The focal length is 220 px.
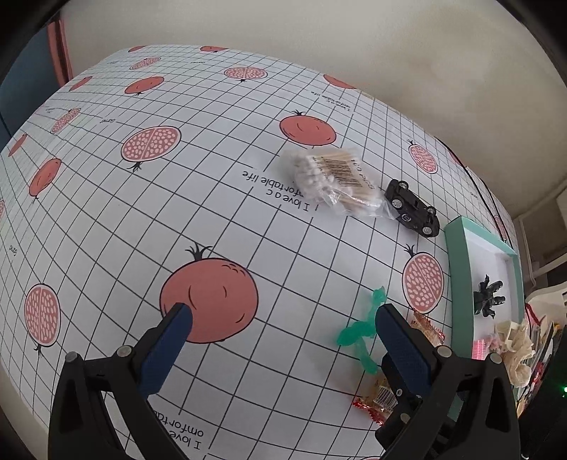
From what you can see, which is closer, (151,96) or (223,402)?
(223,402)

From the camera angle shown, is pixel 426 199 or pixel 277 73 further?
pixel 277 73

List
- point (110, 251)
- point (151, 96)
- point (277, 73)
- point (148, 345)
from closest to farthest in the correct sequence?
point (148, 345)
point (110, 251)
point (151, 96)
point (277, 73)

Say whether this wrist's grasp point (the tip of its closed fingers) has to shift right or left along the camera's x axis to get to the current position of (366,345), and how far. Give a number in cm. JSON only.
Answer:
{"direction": "right", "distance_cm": 6.7}

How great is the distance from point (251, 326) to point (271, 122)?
0.711ft

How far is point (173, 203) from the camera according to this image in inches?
6.50

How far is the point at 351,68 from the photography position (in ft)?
1.131

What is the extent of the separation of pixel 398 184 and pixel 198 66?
1.255 feet

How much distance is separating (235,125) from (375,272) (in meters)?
0.211

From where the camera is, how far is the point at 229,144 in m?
0.202

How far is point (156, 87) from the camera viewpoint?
23.2 centimetres

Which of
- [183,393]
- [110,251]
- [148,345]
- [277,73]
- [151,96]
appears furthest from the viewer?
[277,73]

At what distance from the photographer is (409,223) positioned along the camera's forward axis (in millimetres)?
194

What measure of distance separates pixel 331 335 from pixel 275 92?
31.2cm

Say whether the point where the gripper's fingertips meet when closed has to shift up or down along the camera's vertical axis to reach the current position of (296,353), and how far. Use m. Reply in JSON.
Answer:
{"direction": "down", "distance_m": 0.042}

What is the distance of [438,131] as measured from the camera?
1.203 ft

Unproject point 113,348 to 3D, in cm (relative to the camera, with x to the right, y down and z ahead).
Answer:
(-12.5, 7.8, 11.1)

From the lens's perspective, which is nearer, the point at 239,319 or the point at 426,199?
the point at 239,319

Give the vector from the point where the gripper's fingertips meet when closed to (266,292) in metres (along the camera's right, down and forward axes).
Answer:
(-0.012, 0.000, 0.023)

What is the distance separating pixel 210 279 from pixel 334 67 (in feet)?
1.627

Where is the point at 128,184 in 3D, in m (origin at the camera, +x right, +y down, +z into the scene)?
(-0.146, -0.056, 0.163)

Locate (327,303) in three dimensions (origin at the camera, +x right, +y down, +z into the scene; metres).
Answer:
(0.034, 0.045, 0.159)

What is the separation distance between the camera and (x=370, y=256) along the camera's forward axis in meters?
0.183

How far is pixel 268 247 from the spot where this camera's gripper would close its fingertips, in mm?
50

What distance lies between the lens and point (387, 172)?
0.236 metres

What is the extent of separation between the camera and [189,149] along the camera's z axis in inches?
7.50

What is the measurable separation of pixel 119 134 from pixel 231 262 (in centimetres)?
21.9
